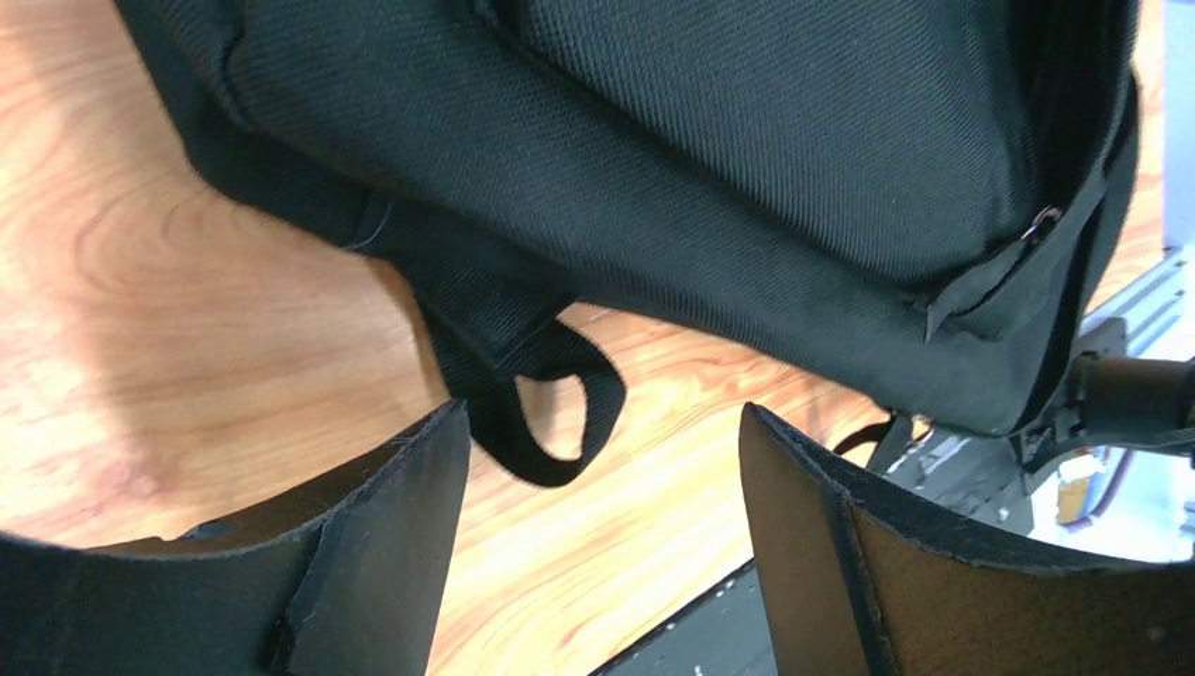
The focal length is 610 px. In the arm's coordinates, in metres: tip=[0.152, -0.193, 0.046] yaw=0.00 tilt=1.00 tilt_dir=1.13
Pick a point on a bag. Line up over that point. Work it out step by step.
Bag: at (819, 179)
Where the gripper would land: (522, 396)
Error right in the picture ≈ 0.030 m
Error up in the picture ≈ 0.055 m
Picture right, in the arm's axes = (cos(yaw), sin(yaw)) = (cos(0.00), sin(0.00)) = (1.000, 0.000)
Picture up, in the arm's axes = (-sin(yaw), cos(yaw)) = (0.000, 1.000)
Move = error right × picture right + error up × picture up = 0.030 × (1.000, 0.000) + 0.055 × (0.000, 1.000) = (0.030, 0.055) m
Target = tip + move = (0.152, -0.193) + (0.030, 0.055) = (0.182, -0.138) m
Distance to move = √(0.030² + 0.055²) = 0.063 m
Lined up already (within 0.02 m)? 0.063 ≥ 0.02, so no
